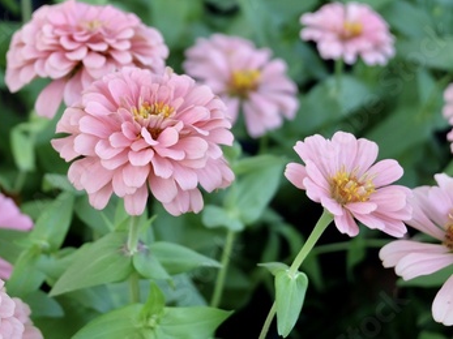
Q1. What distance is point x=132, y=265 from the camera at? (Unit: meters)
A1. 0.474

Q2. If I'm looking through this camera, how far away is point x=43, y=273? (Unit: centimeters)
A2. 48.8

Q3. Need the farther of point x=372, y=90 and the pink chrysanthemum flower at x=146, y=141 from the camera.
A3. point x=372, y=90

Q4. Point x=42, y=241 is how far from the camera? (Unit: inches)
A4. 19.9

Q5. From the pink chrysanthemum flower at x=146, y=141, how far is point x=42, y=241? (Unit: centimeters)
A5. 9.4

